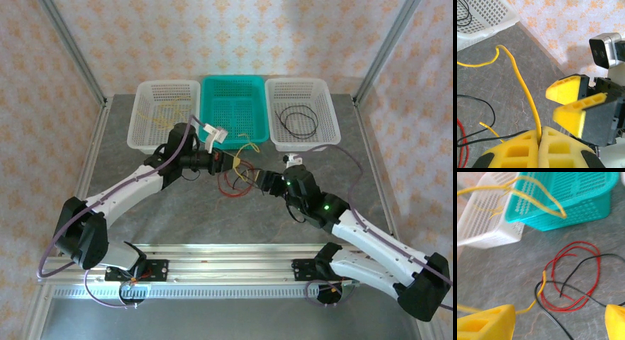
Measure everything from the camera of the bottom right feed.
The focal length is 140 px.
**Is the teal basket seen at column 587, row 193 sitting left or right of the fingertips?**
right

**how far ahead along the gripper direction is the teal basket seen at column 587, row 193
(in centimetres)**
18.7 centimetres

